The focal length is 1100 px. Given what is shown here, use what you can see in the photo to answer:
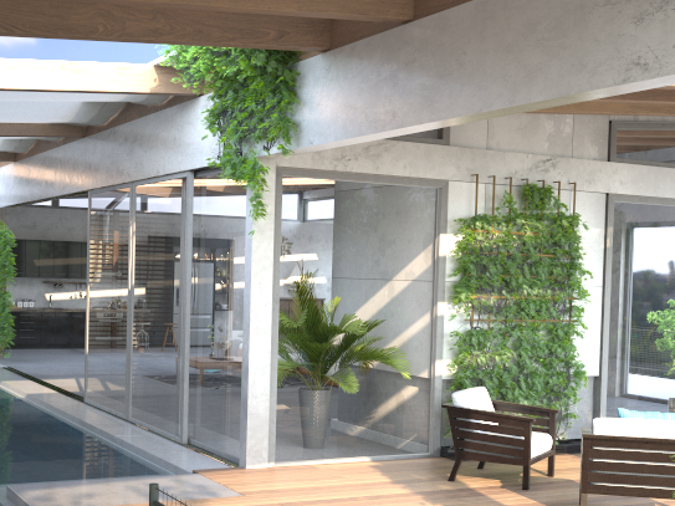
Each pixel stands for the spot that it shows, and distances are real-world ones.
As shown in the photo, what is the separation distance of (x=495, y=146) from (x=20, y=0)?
506cm

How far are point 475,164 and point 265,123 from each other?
2.62 m

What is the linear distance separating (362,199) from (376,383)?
1.71 m

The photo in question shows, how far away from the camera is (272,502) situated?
8142 mm

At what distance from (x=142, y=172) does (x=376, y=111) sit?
515cm

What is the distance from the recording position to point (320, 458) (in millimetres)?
9942

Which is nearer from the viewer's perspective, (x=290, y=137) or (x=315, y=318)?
(x=290, y=137)

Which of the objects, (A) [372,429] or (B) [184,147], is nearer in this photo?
(A) [372,429]

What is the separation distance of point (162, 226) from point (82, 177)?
3215 millimetres

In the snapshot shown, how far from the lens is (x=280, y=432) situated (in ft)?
32.0

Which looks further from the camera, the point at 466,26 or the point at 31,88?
the point at 31,88

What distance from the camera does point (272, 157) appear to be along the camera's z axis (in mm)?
9527

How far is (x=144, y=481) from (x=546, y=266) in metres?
4.54

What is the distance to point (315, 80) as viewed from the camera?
8.60 metres

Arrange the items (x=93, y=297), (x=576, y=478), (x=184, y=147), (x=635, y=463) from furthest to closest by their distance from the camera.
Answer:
(x=93, y=297) → (x=184, y=147) → (x=576, y=478) → (x=635, y=463)

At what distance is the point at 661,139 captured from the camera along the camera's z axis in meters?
11.9

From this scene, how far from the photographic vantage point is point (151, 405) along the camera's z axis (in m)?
11.9

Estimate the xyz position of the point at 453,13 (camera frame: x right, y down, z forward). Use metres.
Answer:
(0.72, -1.49, 6.94)

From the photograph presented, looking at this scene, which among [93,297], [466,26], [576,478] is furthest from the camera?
[93,297]

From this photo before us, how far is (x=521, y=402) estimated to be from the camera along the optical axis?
10.6 metres

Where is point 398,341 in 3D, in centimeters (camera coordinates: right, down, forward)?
(57, 83, 1034)

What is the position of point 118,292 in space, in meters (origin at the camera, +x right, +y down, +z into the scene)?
(-2.58, 0.47, 13.00)

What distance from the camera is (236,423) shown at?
32.8ft
